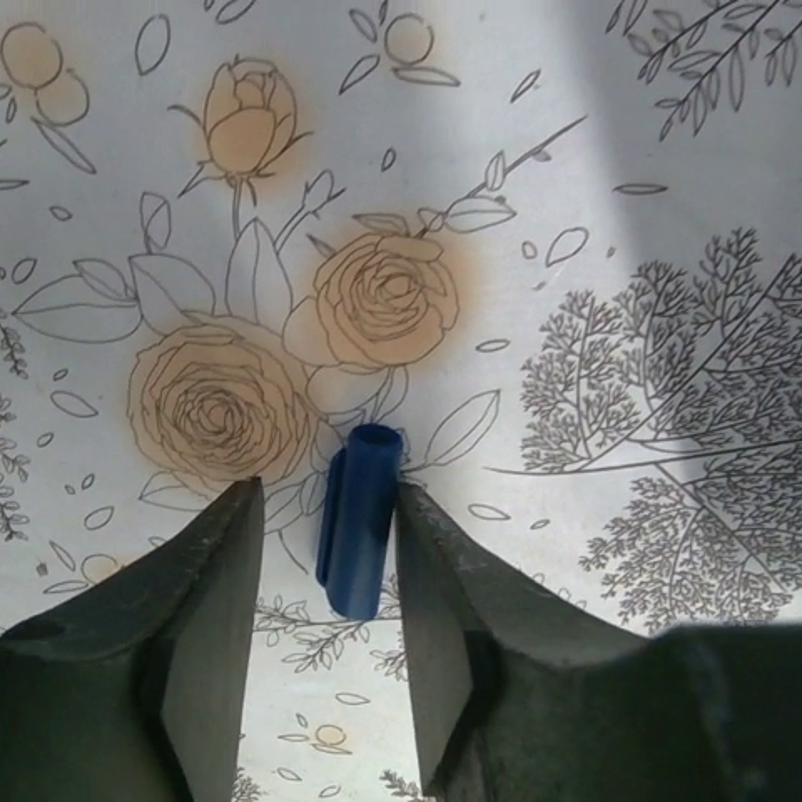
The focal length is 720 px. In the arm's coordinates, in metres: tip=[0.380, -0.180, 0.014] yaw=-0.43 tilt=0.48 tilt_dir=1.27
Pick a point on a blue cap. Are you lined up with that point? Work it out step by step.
Blue cap: pixel (360, 505)
Going straight down, the gripper lands at: (325, 496)
Gap right in the image ≈ 0.007 m
Gap up in the image ≈ 0.001 m
Image right, in the arm's axes = (cos(yaw), sin(yaw)) = (cos(-0.43), sin(-0.43)) = (0.909, -0.417)
Image up, in the arm's axes = (-sin(yaw), cos(yaw)) = (0.417, 0.909)
Move = gap right * image right + gap up * image up = 0.007 * (0.909, -0.417) + 0.001 * (0.417, 0.909) = (0.007, -0.002) m
Goal = tip + move = (0.380, -0.180) + (0.007, -0.002) = (0.387, -0.182) m
Length of the move = sqrt(0.007^2 + (-0.002)^2) = 0.007 m
Lined up (within 0.02 m)? 0.007 < 0.02, so yes
